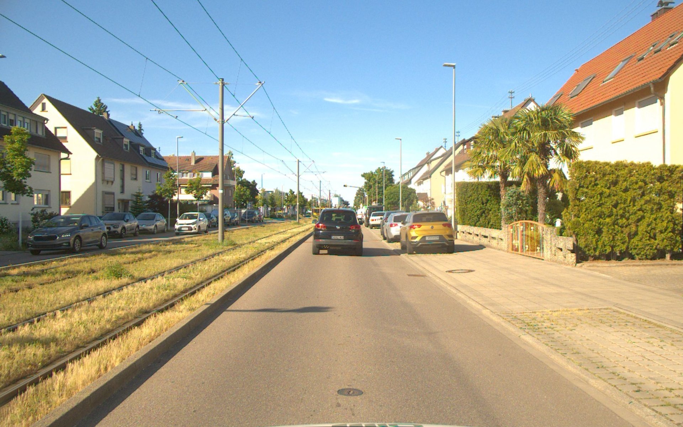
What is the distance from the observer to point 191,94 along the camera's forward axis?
25.9m

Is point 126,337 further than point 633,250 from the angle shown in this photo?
No

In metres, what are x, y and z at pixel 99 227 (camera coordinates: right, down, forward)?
(-10.45, 0.72, 24.19)

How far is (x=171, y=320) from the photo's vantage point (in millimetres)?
7530

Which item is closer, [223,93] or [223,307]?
[223,307]

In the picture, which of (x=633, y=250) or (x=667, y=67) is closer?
(x=633, y=250)

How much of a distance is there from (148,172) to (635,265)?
2437 inches

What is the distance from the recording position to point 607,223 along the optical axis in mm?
15338

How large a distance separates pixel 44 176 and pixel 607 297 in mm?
44575

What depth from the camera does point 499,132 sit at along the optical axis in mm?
25995

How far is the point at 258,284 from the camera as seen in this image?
1207 centimetres

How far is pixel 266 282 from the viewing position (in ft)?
41.1

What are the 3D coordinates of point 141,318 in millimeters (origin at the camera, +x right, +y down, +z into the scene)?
(-2959, 1482, 8247)

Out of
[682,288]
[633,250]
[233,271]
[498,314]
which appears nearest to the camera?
[498,314]

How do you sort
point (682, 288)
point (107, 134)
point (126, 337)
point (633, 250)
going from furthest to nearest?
1. point (107, 134)
2. point (633, 250)
3. point (682, 288)
4. point (126, 337)

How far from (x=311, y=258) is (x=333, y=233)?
155cm

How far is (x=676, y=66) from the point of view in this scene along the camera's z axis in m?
20.6

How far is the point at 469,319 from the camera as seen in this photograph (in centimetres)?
851

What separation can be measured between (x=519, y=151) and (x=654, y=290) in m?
16.5

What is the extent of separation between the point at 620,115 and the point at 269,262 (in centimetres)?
1750

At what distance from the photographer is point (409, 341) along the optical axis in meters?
6.96

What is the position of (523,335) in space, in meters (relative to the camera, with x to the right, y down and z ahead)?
(2.26, 1.53, 7.37)

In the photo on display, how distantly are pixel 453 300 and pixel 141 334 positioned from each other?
5.66 metres
